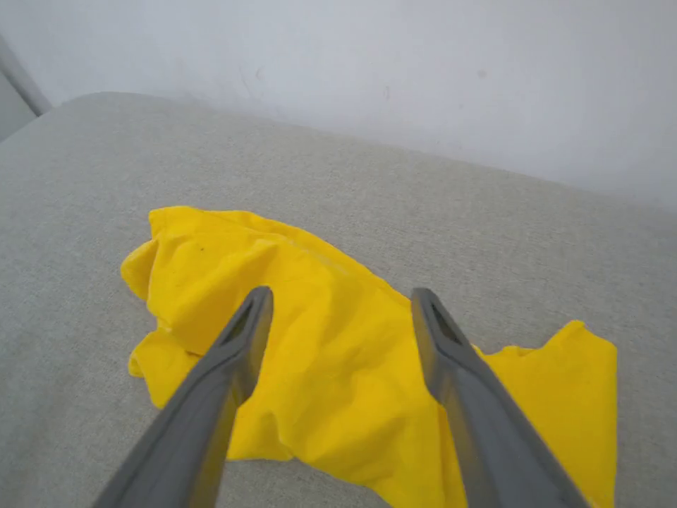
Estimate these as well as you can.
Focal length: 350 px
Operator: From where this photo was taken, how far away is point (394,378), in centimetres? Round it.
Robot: about 18 centimetres
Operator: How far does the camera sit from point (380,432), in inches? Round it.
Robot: about 7 inches
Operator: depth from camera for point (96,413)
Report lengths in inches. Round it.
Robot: about 9 inches
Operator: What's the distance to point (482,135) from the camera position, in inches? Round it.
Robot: about 19 inches
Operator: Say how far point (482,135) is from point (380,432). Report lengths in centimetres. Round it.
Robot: about 45 centimetres
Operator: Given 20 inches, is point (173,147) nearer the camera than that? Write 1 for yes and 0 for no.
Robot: 1
